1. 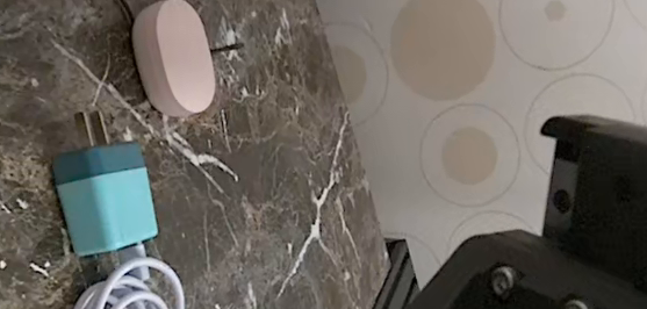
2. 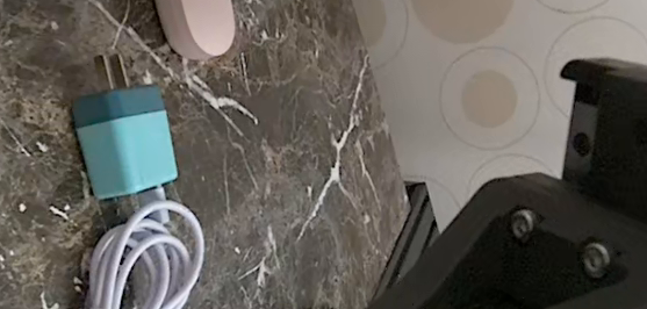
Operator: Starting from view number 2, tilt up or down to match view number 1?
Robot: Up
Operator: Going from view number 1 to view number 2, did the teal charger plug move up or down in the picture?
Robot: Up
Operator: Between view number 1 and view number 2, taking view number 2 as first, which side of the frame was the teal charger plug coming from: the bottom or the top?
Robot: The top
